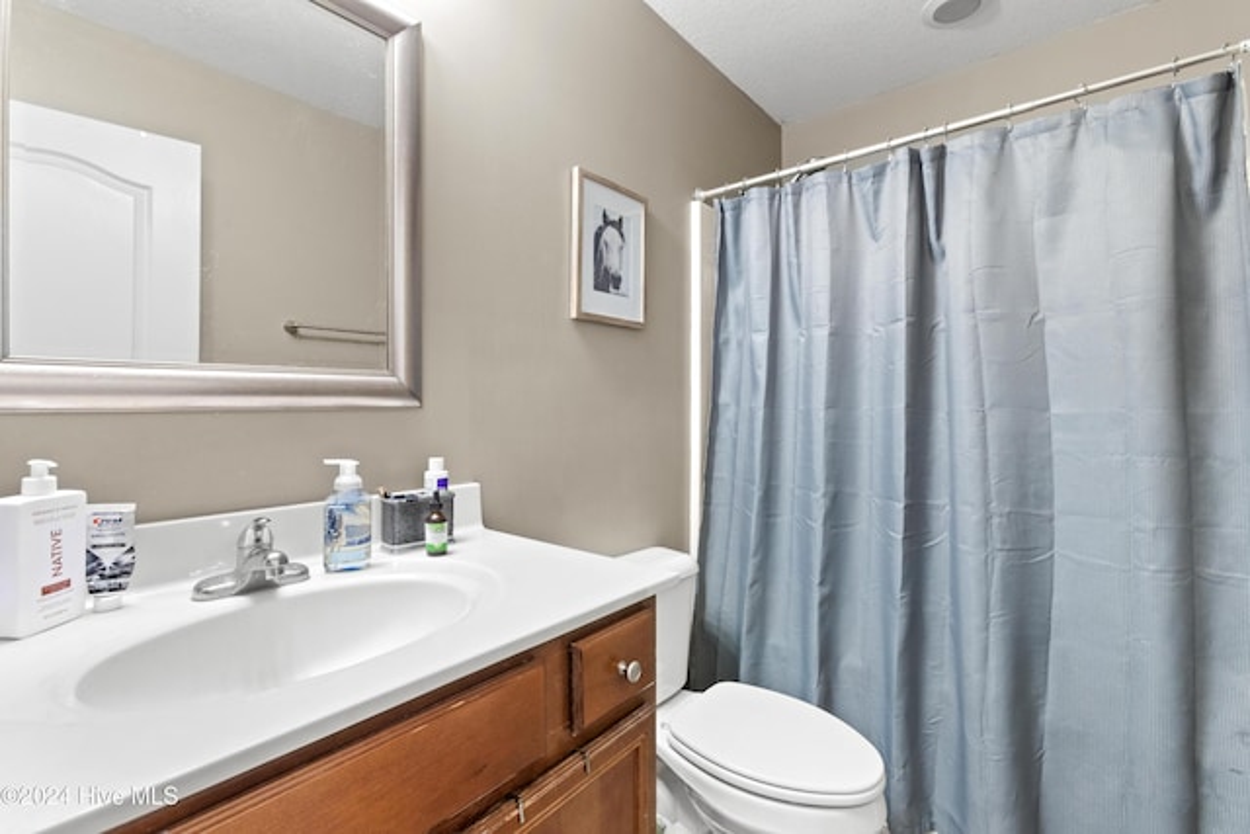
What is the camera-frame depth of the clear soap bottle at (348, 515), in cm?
92.8
